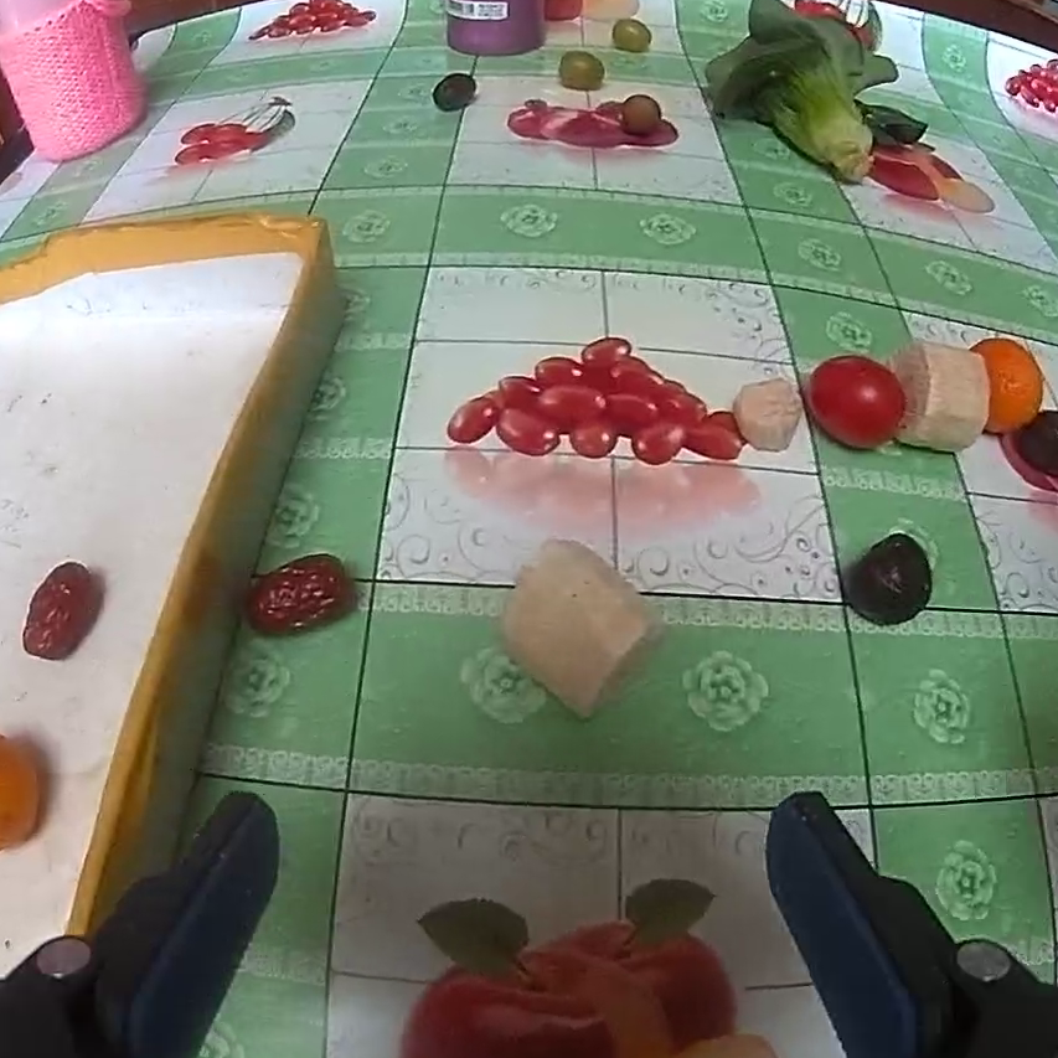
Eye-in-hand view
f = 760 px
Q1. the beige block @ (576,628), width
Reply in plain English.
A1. Close to 34 mm.

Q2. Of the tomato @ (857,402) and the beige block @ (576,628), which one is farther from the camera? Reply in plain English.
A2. The tomato is the more distant one.

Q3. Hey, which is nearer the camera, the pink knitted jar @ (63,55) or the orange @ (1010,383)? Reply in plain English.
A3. That would be the orange.

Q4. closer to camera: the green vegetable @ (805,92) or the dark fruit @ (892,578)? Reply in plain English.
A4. Should be the dark fruit.

